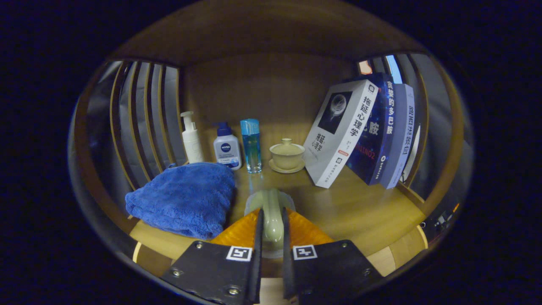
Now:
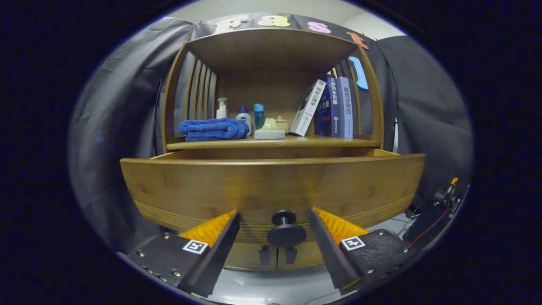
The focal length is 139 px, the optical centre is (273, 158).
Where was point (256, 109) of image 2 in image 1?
[245, 130]
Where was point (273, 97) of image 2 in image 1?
[274, 98]
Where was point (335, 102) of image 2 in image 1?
[390, 130]
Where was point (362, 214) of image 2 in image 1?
out of view
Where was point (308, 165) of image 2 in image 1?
out of view
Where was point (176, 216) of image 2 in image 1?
out of view
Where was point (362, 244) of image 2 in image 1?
on the gripper
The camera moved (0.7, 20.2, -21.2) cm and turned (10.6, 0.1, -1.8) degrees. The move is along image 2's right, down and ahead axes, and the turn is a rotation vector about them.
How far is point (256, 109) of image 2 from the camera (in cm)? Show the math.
In image 1: (245, 130)
Lens distortion: too large to triangulate
Depth ≈ 49.6 cm
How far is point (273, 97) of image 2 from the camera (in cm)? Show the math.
In image 1: (274, 98)
Lens distortion: too large to triangulate
Depth ≈ 57.9 cm
